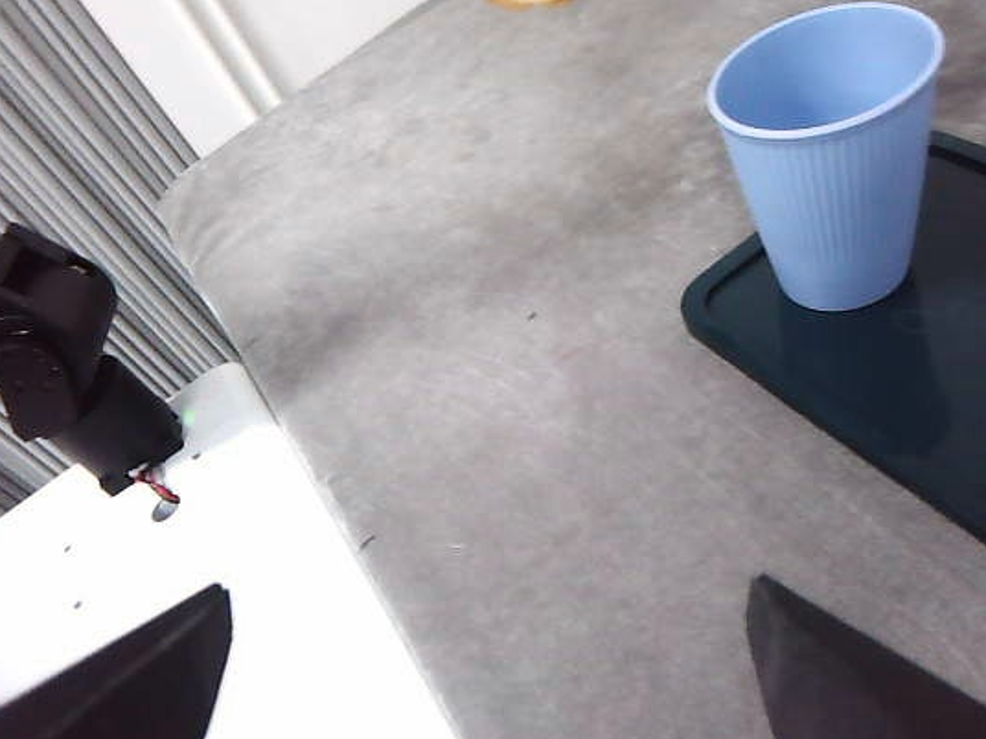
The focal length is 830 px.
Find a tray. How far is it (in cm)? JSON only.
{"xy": [935, 381], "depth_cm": 33.4}
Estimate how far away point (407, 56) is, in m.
0.757
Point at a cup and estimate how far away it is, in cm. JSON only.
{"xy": [819, 105], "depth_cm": 35.7}
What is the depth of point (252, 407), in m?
0.514
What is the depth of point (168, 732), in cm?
10.2
